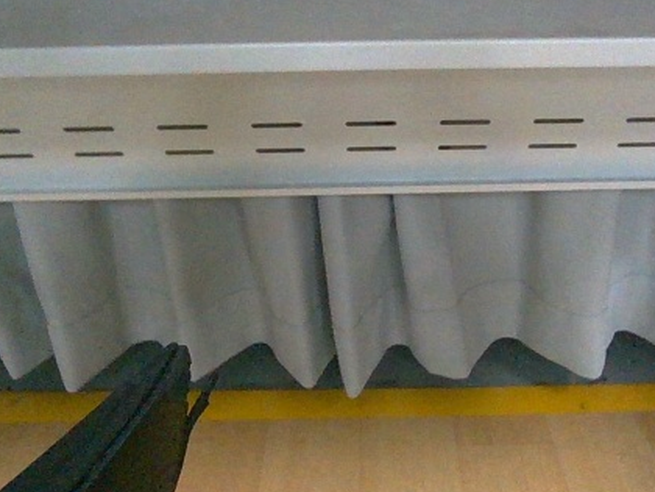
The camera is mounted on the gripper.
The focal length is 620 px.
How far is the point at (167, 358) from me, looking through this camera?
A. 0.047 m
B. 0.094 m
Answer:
B
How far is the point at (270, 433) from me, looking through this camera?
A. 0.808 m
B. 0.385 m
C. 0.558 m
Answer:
A
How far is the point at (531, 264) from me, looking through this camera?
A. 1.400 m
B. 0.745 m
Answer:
B
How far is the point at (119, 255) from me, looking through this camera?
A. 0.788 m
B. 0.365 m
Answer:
A
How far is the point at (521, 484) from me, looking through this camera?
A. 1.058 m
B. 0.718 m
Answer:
B
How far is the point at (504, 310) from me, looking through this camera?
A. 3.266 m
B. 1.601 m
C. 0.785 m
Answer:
C
